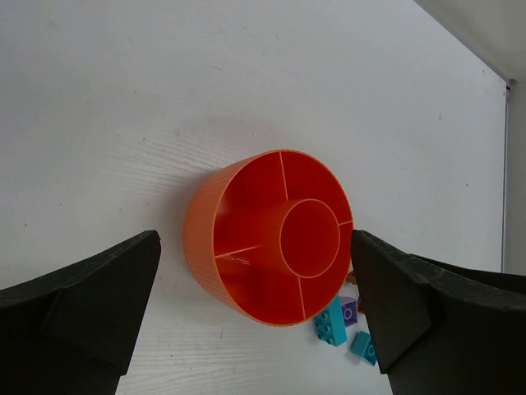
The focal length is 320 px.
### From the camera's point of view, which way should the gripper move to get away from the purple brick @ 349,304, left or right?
Left.

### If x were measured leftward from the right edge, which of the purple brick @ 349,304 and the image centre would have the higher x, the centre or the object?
The centre.

